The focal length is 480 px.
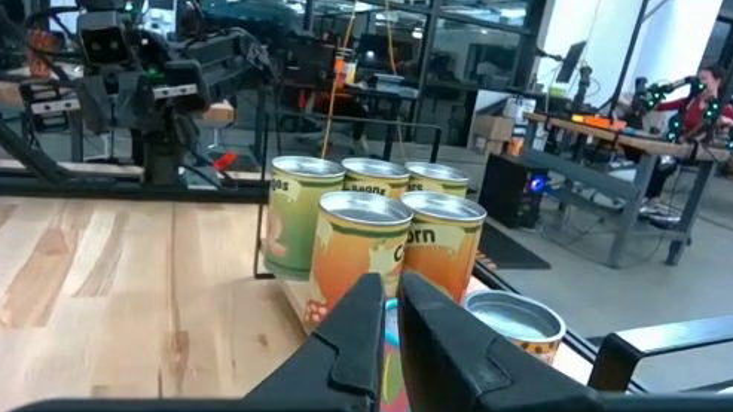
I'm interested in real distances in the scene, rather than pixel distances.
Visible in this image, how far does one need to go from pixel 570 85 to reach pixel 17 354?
15.266ft

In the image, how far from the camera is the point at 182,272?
499 millimetres

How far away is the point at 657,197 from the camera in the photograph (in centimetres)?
368.1

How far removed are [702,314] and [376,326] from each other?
123.38 inches

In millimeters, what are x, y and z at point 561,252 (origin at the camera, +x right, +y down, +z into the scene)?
(1296, 310, 3255)

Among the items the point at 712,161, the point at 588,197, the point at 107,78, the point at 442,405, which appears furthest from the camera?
the point at 588,197

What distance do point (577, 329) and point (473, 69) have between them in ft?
10.961

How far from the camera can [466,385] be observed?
0.201ft

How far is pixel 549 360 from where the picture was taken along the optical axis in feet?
0.925

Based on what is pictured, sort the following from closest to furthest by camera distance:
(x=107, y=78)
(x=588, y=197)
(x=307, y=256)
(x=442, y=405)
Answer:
1. (x=442, y=405)
2. (x=307, y=256)
3. (x=107, y=78)
4. (x=588, y=197)

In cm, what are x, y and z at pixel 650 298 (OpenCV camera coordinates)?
(158.2, 51.6, 271.6)

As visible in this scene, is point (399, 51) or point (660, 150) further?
point (399, 51)

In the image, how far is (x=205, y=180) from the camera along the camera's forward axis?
0.733 metres

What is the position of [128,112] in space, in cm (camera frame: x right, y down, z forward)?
(-25.7, -10.1, 51.5)

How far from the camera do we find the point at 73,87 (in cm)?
50.3

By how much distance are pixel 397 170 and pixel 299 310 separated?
0.168m

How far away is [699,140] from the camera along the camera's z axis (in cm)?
300.9

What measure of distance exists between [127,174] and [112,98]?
261mm

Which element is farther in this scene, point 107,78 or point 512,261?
point 512,261

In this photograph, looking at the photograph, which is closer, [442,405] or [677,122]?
[442,405]

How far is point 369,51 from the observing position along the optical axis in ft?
15.046

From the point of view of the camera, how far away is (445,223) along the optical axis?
1.161ft

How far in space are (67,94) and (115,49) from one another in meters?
0.070
